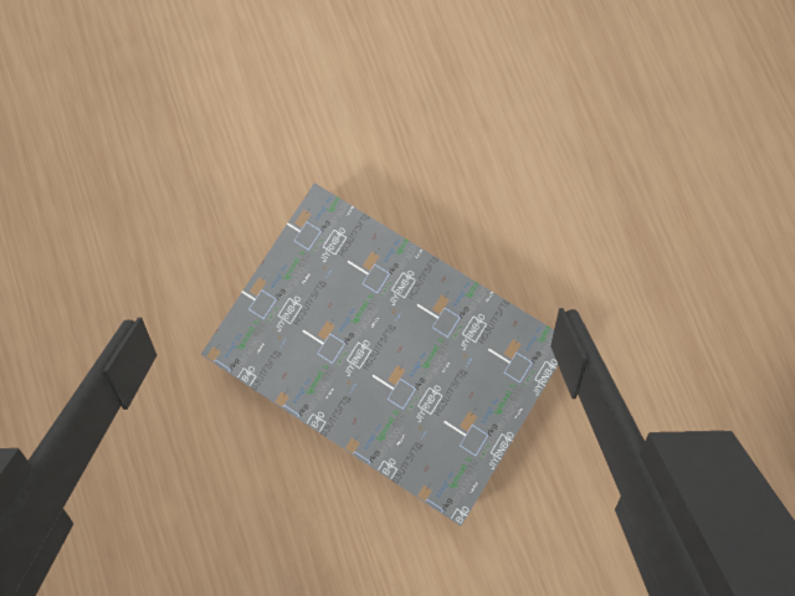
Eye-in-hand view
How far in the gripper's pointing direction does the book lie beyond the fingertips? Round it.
5 in
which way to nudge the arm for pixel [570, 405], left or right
Right
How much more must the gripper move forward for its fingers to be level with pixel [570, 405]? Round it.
5 in
